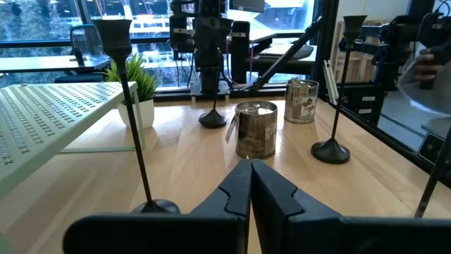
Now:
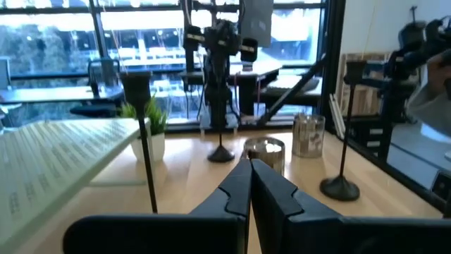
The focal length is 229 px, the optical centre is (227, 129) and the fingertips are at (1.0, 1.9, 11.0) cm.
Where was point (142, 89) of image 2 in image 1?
[121, 38]
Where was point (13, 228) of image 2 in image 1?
out of view
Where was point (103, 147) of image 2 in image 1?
[84, 109]
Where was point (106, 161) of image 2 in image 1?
[88, 122]
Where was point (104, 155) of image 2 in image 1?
[85, 116]
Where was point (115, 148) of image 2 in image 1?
[98, 109]
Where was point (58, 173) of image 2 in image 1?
[36, 136]
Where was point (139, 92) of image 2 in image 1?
[117, 40]
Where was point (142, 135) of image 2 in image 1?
[126, 99]
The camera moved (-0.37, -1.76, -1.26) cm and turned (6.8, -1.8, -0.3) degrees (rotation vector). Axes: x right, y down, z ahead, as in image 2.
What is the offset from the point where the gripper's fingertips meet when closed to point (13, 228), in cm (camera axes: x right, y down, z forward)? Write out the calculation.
Same point in image 1: out of view, so can't triangulate
Estimated depth ≈ 16.1 cm
Right of the camera ≈ -15.2 cm
Down from the camera ≈ 7.1 cm
Offset = (right, down, depth) − fingertips = (-15.2, 7.1, 16.1) − (1.0, 1.9, 11.0) = (-16.2, 5.2, 5.1) cm
Is that point where the fingertips would close? no
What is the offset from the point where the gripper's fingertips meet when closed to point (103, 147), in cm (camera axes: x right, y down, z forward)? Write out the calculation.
Same point in image 1: (84, 109)
Lens distortion: small, but the parallax is too slight for a reliable depth
Estimated depth ≈ 30.0 cm
Right of the camera ≈ -16.4 cm
Down from the camera ≈ 2.4 cm
Offset = (right, down, depth) − fingertips = (-16.4, 2.4, 30.0) − (1.0, 1.9, 11.0) = (-17.4, 0.5, 19.0) cm
Is that point where the fingertips would close? no
